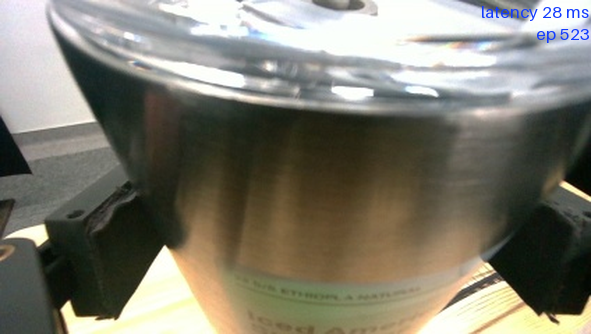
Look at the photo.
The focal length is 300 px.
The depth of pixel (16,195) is 1.23 meters.
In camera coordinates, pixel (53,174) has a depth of 1.34 meters.
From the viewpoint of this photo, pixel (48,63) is 1.34 meters away.
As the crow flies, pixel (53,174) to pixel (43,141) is 0.30 meters.
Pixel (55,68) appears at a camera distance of 1.36 meters.
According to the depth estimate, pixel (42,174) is 1.33 meters from the camera.
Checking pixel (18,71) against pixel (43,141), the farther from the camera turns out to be pixel (43,141).
